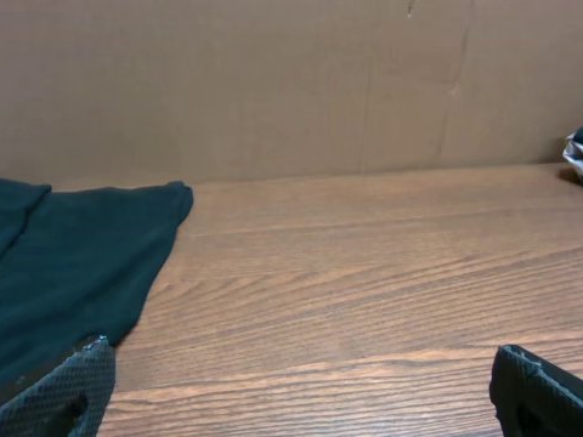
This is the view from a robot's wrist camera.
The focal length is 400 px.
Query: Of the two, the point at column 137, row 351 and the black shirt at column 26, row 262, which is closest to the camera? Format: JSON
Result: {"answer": "point at column 137, row 351"}
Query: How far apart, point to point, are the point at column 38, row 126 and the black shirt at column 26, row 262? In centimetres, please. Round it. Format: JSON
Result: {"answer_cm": 23}
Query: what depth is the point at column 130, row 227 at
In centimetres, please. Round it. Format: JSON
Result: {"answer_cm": 47}
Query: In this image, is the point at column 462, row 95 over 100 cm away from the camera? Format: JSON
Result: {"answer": false}
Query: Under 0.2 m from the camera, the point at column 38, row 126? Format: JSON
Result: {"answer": false}
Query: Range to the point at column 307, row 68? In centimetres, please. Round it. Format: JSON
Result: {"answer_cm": 55}
